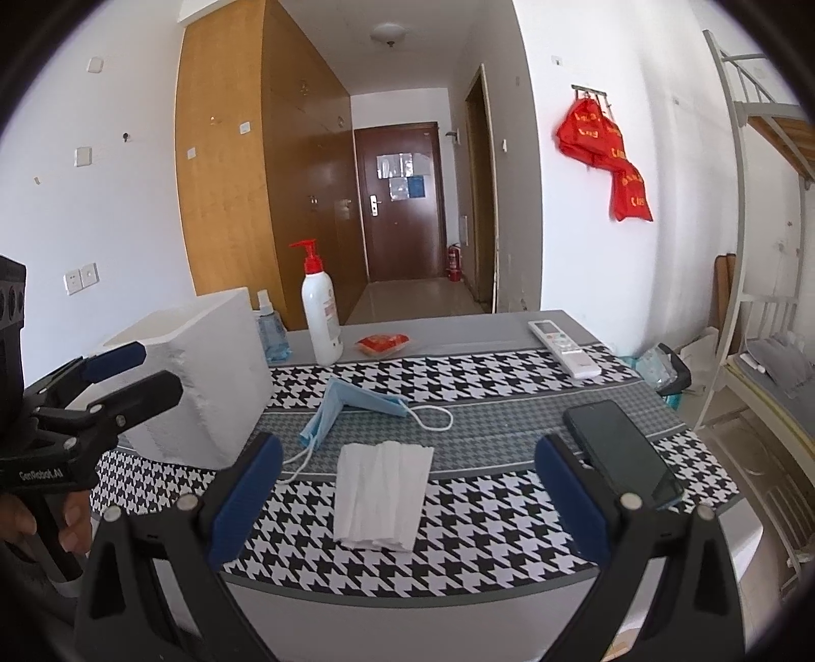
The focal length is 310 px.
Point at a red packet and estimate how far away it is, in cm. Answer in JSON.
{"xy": [382, 343], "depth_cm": 49.4}
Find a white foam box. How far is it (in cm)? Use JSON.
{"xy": [203, 377], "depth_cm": 26.0}
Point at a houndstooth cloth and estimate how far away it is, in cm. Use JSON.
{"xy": [484, 534], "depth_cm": 21.1}
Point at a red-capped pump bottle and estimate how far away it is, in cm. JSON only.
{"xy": [320, 316], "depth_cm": 45.6}
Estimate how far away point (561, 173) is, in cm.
110.4
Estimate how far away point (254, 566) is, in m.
0.186
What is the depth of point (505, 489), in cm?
25.1
